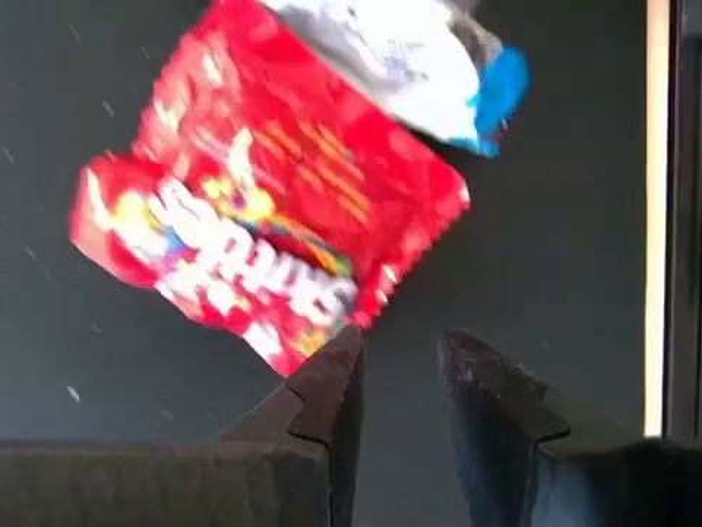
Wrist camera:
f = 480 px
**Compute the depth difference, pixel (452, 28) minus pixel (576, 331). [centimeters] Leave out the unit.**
-4.2

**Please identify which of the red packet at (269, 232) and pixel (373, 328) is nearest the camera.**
red packet at (269, 232)

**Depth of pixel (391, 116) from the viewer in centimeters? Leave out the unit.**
11.8

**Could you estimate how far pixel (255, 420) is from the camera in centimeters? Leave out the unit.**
6.3

